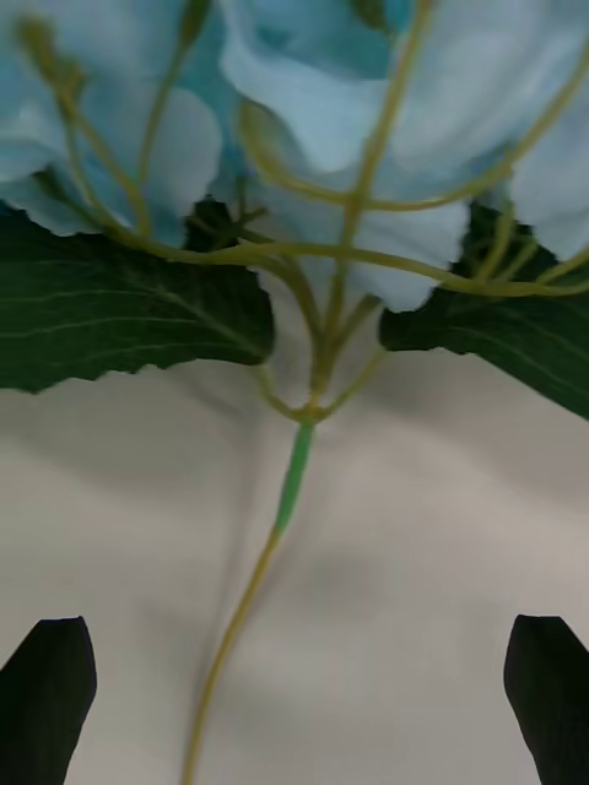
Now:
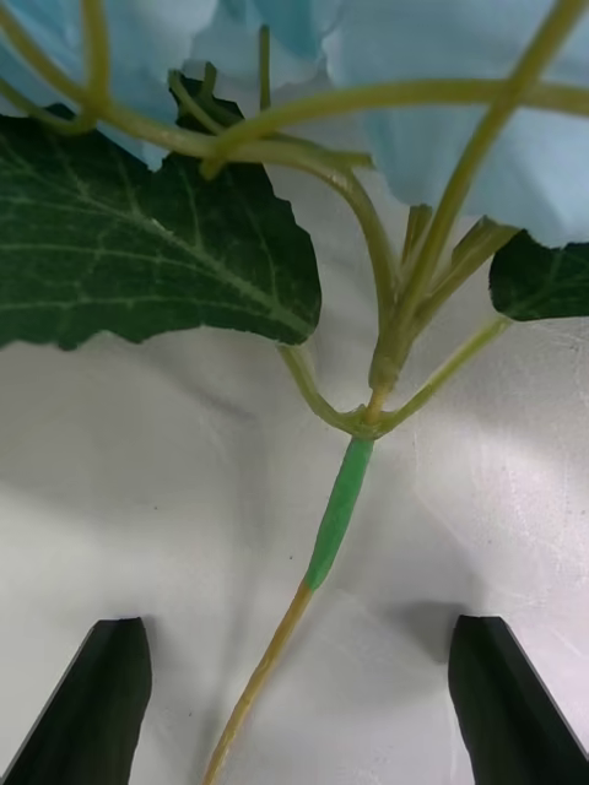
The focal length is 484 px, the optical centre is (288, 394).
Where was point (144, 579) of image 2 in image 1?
[162, 531]
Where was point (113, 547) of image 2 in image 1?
[140, 508]
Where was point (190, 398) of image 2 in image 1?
[195, 399]
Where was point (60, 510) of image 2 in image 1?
[102, 481]
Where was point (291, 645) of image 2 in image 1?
[269, 582]
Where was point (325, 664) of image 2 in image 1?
[294, 596]
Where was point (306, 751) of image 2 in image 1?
[281, 664]
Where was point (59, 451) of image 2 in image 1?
[102, 438]
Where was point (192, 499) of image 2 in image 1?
[196, 472]
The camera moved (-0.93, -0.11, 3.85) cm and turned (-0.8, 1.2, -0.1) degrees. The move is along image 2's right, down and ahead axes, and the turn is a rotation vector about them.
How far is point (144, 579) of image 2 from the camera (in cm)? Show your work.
In image 1: (162, 531)
Lens distortion: small
Corrected for the turn = (162, 531) rotated by (0.8, -1.2, 0.1) degrees = (151, 524)
Disparity in y = 524 − 579 = -55 px
Pixels from centre = 524 − 394 = 130 px
Depth = (focal length × move down − pixels from centre × move ahead) ÷ disparity = (484 × (-0.11) − 130 × 3.85) ÷ (-55) = (-53.24 − 500.5) ÷ (-55) = -553.74 ÷ (-55) = 10.1 cm
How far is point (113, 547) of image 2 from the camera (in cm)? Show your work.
In image 1: (140, 508)
Lens distortion: small
Corrected for the turn = (140, 508) rotated by (0.8, -1.2, 0.1) degrees = (129, 501)
Disparity in y = 501 − 547 = -46 px
Pixels from centre = 501 − 394 = 107 px
Depth = (focal length × move down − pixels from centre × move ahead) ÷ disparity = (484 × (-0.11) − 107 × 3.85) ÷ (-46) = (-53.24 − 411.95) ÷ (-46) = -465.19 ÷ (-46) = 10.1 cm
